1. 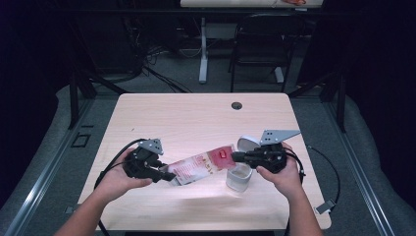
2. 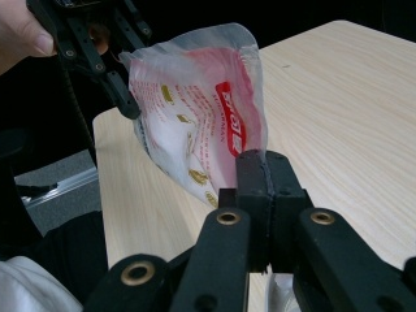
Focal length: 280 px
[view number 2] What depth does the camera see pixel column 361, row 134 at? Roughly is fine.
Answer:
The camera depth at pixel column 361, row 134 is 358mm.
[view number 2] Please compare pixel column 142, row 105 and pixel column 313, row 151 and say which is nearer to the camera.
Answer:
Pixel column 142, row 105 and pixel column 313, row 151 differ in depth, and the closer of them is pixel column 142, row 105.
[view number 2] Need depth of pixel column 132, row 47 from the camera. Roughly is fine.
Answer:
The picture puts pixel column 132, row 47 at a depth of 266mm.
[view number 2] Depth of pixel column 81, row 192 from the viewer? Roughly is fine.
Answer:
Seen from the camera, pixel column 81, row 192 lies at a depth of 1348mm.
